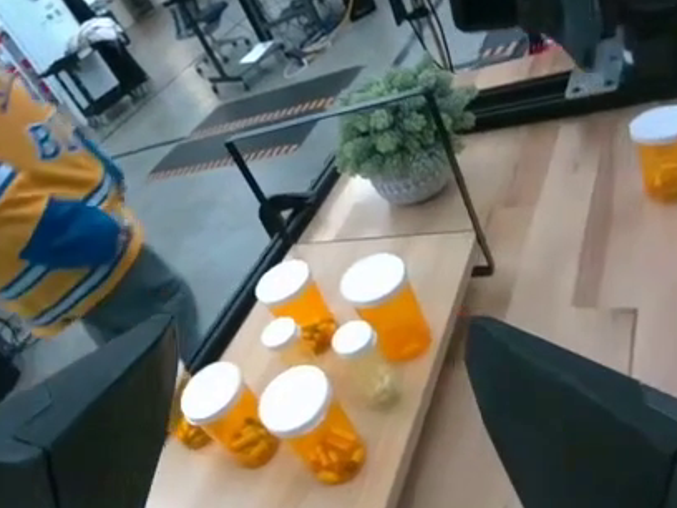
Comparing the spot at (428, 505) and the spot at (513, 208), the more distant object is the spot at (513, 208).
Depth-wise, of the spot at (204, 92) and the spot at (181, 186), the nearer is the spot at (181, 186).
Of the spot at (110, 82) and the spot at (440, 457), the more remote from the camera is the spot at (110, 82).
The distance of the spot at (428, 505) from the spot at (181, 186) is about 3.3 meters.
